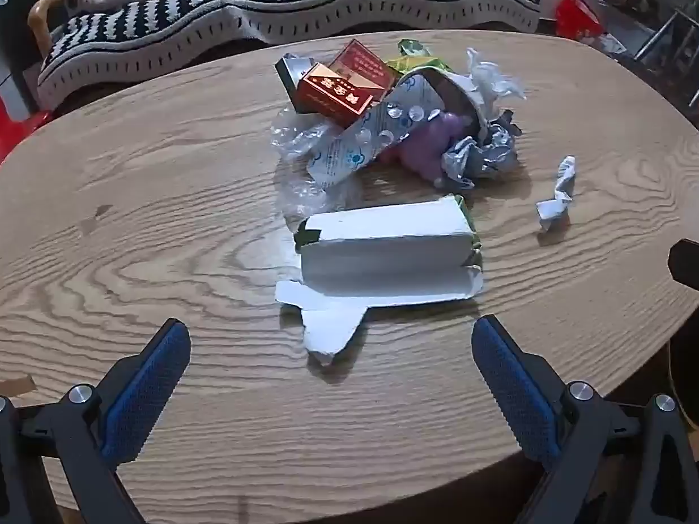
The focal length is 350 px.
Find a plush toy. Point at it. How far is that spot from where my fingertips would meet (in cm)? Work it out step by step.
Where the fingertips would meet: pixel (326, 313), depth ~ 13.1 cm
Plush toy: pixel (421, 152), depth ~ 25.4 cm
Ahead = object depth - fingertip depth = 25.4 - 13.1 = 12.3 cm
Right of the fingertips ~ 7.2 cm
Down from the fingertips ~ -8.8 cm
Total distance = sqrt(ahead**2 + right**2 + down**2) = sqrt(12.3**2 + 7.2**2 + (-8.8)**2) = 16.8 cm
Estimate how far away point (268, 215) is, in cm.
25.7
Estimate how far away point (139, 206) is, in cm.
27.5
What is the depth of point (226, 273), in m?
0.23
